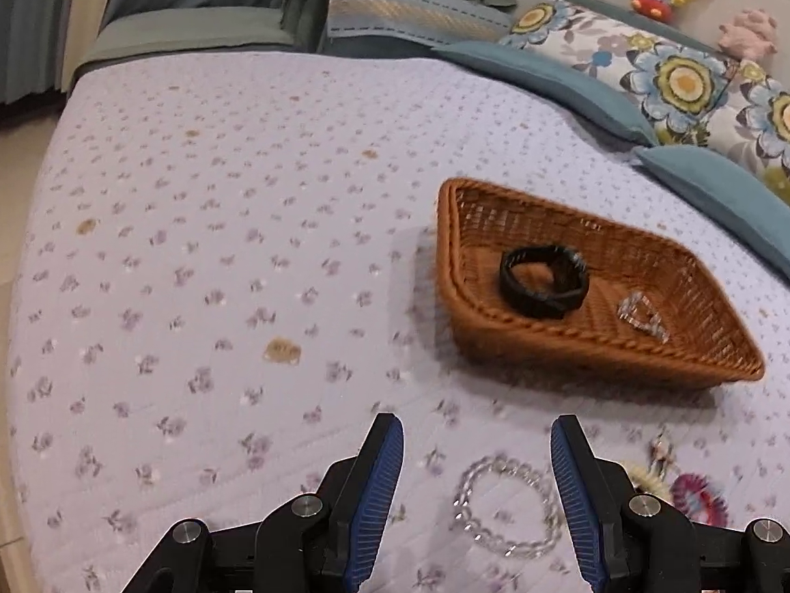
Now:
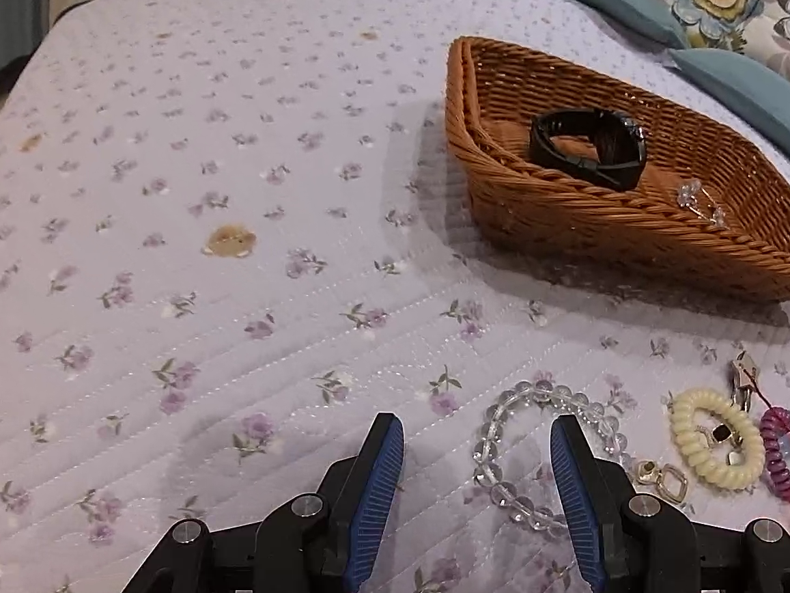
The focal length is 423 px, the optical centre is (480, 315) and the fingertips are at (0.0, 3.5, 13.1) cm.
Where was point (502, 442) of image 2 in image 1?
[473, 495]
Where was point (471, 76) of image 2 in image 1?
[455, 222]
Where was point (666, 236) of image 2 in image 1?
[594, 354]
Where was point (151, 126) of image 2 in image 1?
[200, 237]
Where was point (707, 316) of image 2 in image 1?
[636, 405]
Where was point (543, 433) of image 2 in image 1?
[501, 489]
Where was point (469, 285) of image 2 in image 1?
[451, 389]
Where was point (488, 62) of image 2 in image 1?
[469, 199]
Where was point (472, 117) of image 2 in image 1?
[455, 270]
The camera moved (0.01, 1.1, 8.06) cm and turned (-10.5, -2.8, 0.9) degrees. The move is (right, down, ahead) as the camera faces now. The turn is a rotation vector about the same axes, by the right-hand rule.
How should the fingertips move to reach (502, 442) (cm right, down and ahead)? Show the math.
Match in image 1: (473, 495)
Lens distortion: too large to triangulate
Depth: about 14.0 cm
Right of the camera: about 0.8 cm
Down from the camera: about 4.4 cm
Offset = (right, down, depth) - fingertips = (0.8, 4.4, 14.0) - (0.0, 3.5, 13.1) = (0.8, 0.9, 0.9) cm
If I closed now, would that point be between the fingertips? maybe
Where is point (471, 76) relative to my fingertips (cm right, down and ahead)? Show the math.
Match in image 1: (455, 222)
Lens distortion: too large to triangulate
Depth: about 19.8 cm
Right of the camera: about -0.5 cm
Down from the camera: about -12.6 cm
Offset = (right, down, depth) - fingertips = (-0.5, -12.6, 19.8) - (0.0, 3.5, 13.1) = (-0.5, -16.1, 6.7) cm
If I closed now, would that point be between the fingertips? no
